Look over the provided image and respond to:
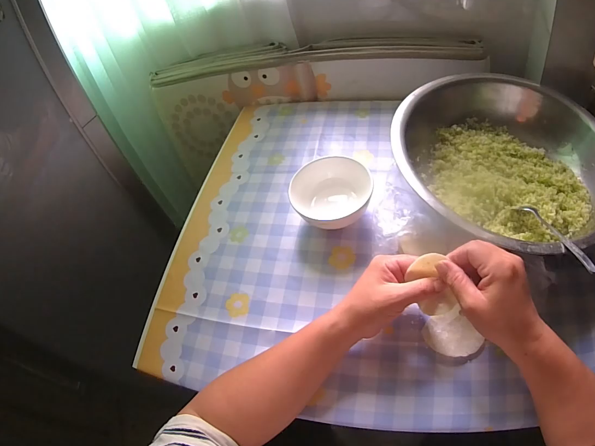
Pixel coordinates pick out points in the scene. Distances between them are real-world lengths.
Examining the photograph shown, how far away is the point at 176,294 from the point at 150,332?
7.0 cm

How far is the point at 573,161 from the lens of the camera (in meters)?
0.406

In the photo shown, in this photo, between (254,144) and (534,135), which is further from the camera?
(254,144)

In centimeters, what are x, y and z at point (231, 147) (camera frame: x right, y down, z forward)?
(-12.9, -14.3, 62.7)

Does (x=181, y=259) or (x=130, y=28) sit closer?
(x=181, y=259)

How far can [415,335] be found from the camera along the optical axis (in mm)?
357

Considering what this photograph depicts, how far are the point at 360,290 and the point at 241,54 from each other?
0.570m

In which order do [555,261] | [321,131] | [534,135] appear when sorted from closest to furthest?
[555,261] → [534,135] → [321,131]

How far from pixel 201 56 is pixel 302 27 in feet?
0.812

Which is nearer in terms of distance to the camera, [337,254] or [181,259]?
[337,254]

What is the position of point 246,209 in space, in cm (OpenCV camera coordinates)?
(-8.1, -2.0, 52.6)

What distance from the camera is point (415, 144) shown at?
455 mm

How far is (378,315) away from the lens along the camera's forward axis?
306mm

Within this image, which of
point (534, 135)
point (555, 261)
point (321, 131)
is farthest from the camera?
point (321, 131)

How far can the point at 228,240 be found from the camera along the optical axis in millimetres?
497

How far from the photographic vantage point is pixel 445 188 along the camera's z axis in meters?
0.457

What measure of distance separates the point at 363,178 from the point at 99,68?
31.87 inches

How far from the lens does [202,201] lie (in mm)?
557

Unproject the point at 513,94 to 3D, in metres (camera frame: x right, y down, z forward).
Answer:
(0.322, -0.191, 0.400)

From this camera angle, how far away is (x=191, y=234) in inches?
20.40

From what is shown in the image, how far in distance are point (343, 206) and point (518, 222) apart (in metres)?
0.252

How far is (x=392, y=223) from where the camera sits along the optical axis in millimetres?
421

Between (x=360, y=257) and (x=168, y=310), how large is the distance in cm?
27.9
